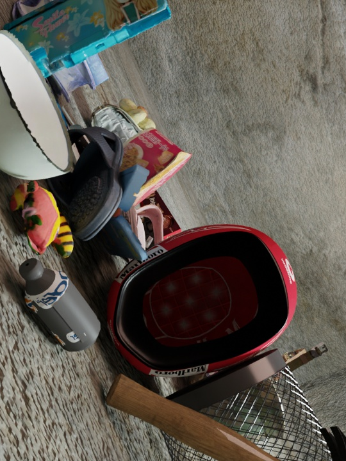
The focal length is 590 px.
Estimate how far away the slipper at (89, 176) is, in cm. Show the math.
Edge pixels: (86, 127), (86, 240)
True size across the view ≈ 14.4 cm
Size in the image = 240 - 127 = 113 px
Depth = focal length × true size / size in the image = 590 × 14.4 / 113 = 75.2 cm
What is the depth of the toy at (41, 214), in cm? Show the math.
Edge pixels: (26, 182), (65, 258)
True size across the view ≈ 8.9 cm
Size in the image = √((65 - 26)² + (258 - 182)²) = 85 px
Depth = focal length × true size / size in the image = 590 × 8.9 / 85 = 61.8 cm
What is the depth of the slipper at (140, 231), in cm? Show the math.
Edge pixels: (134, 205), (156, 244)
True size across the view ≈ 7.3 cm
Size in the image = √((156 - 134)² + (244 - 205)²) = 45 px
Depth = focal length × true size / size in the image = 590 × 7.3 / 45 = 95.7 cm
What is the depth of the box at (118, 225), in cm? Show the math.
Edge pixels: (132, 166), (131, 259)
True size across the view ≈ 12.4 cm
Size in the image = √((132 - 131)² + (259 - 166)²) = 93 px
Depth = focal length × true size / size in the image = 590 × 12.4 / 93 = 78.7 cm
